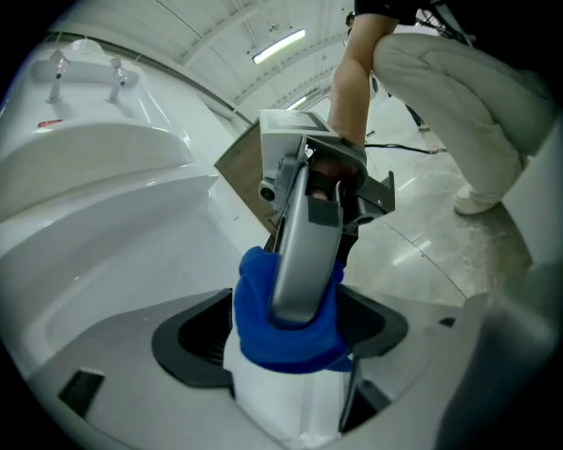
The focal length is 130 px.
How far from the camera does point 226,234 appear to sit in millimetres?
201

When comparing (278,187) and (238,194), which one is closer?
(278,187)

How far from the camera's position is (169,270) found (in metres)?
0.200

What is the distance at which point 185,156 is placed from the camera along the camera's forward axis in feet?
0.452

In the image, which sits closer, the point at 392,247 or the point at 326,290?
the point at 326,290

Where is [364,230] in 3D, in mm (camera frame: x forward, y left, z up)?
(473, -320, -24)

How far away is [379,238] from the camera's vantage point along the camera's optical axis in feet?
1.280

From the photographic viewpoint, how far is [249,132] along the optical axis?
0.696 meters

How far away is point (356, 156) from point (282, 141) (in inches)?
2.67

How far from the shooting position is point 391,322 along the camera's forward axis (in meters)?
0.030

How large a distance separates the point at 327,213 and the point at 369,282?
32.5 centimetres

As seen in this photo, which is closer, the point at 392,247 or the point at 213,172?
the point at 213,172

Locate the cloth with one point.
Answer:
(287, 334)

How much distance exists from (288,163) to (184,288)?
0.288 m

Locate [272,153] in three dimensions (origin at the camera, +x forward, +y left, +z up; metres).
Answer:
(0.119, 0.010, 0.069)

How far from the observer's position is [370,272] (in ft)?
1.054

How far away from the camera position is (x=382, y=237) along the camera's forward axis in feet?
1.258

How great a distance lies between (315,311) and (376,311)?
0.190 ft
